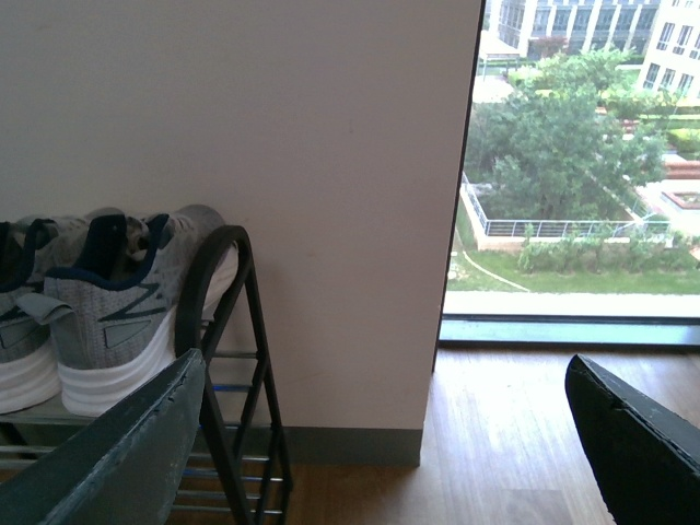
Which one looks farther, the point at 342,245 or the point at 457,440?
the point at 457,440

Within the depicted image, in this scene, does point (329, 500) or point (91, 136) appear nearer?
point (91, 136)

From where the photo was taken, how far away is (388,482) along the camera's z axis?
0.847m

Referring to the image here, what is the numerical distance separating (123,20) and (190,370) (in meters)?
0.499

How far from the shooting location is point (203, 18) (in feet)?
1.468

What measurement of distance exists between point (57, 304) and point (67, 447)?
26.9 centimetres

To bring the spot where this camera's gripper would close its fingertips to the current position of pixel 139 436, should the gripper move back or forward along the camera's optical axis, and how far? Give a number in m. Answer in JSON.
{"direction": "back", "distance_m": 0.028}

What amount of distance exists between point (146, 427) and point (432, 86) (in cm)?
47.8

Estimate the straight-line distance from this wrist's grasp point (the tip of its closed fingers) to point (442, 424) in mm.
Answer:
940

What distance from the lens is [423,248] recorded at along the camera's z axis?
1.899 ft

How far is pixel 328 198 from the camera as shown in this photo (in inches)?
21.47

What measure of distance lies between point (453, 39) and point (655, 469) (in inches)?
18.44

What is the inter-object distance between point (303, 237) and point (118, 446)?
508mm

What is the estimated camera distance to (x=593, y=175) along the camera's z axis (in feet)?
3.076

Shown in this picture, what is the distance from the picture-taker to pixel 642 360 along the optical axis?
1128mm

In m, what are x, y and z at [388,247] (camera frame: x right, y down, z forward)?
(0.051, -0.026, 0.577)

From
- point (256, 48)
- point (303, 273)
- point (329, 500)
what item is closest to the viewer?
point (256, 48)

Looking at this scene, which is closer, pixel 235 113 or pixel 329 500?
pixel 235 113

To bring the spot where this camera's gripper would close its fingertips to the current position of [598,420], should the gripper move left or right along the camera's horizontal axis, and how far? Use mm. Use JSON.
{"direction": "right", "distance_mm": 43}

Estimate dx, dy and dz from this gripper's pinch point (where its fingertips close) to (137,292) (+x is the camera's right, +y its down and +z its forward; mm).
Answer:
(-159, -5, 206)

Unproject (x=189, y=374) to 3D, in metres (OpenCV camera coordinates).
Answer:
(-0.033, 0.022, 0.090)

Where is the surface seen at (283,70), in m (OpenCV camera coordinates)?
(-0.072, -0.215, 0.471)

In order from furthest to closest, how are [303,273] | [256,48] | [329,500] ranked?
[329,500]
[303,273]
[256,48]

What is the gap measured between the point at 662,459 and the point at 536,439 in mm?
979

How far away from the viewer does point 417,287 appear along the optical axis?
61.0 cm

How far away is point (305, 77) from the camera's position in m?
0.475

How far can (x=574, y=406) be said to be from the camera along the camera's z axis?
9.7 cm
